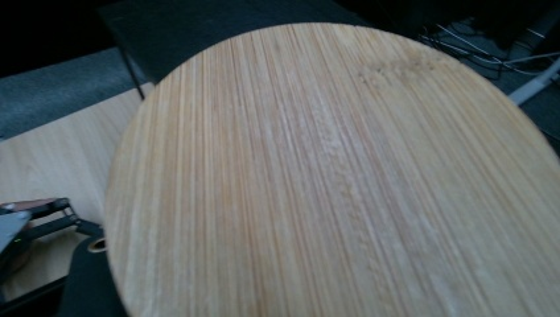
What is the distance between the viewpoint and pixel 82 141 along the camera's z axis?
47.4 cm
